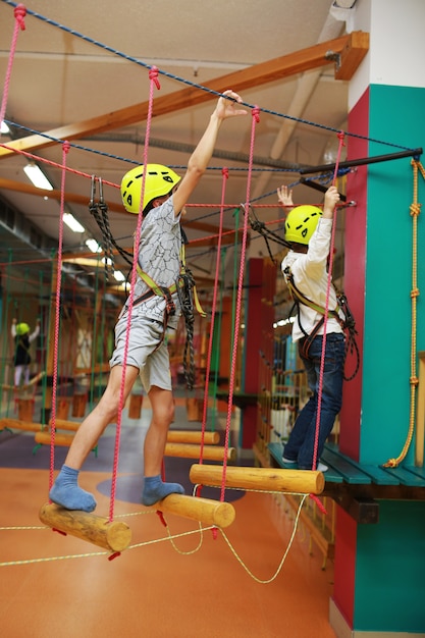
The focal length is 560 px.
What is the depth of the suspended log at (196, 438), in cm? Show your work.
Edge pixels: (167, 436), (220, 438)
Actual span ≈ 27.1 cm
Span in the image = √((220 − 167)² + (438 − 436)²) = 53 px
Distance from the camera = focal length × actual span / span in the image = 560 × 27.1 / 53 = 286.3 cm
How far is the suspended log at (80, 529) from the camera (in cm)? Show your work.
Edge pixels: (39, 515), (130, 541)
Actual span ≈ 28.2 cm
Span in the image = √((130 − 39)² + (541 − 515)²) = 95 px
Distance from the camera = focal length × actual span / span in the image = 560 × 28.2 / 95 = 166.2 cm
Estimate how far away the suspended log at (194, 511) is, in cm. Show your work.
Edge pixels: (155, 504), (234, 520)
Actual span ≈ 27.2 cm
Span in the image = √((234 − 155)² + (520 − 504)²) = 81 px
Distance from the camera = focal length × actual span / span in the image = 560 × 27.2 / 81 = 188.0 cm
